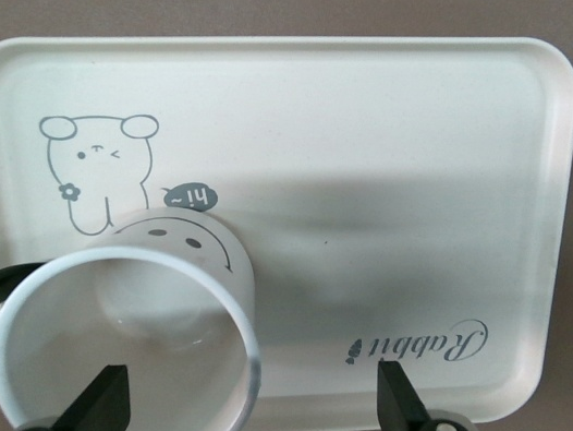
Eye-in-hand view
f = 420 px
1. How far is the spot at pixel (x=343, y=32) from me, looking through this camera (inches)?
About 8.4 inches
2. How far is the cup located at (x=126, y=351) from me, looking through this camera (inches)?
About 8.6 inches
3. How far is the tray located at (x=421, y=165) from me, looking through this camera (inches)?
About 9.1 inches
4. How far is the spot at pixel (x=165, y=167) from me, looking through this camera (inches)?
About 8.7 inches
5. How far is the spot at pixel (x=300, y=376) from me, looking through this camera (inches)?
About 9.9 inches
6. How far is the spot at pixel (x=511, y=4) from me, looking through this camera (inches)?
About 8.5 inches
